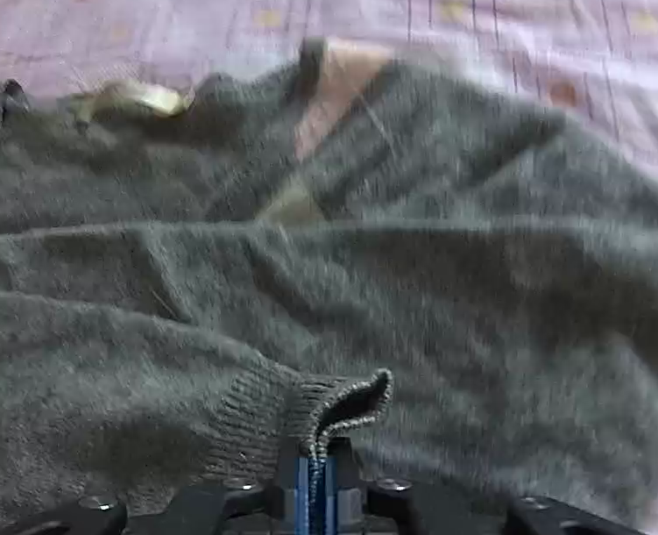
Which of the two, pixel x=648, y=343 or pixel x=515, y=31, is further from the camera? Pixel x=515, y=31.
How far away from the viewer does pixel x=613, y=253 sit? ~6.6 inches.
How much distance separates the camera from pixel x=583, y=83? ~8.6 inches.
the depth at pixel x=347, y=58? ~9.1 inches.
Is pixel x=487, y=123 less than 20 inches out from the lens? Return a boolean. True
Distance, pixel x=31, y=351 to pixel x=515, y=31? ~8.4 inches.
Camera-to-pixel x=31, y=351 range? ~8.2 inches.
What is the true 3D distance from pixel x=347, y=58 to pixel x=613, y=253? ~4.7 inches.
